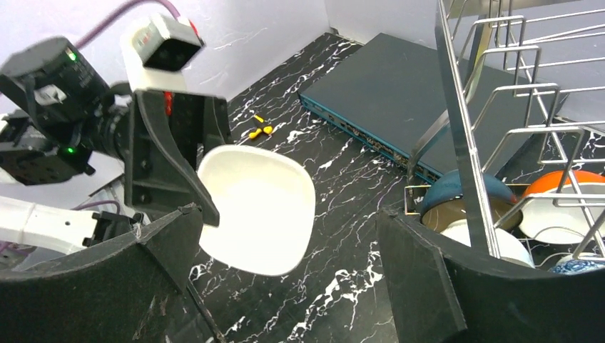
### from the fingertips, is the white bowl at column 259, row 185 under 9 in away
Yep.

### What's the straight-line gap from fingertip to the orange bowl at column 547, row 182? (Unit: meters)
0.383

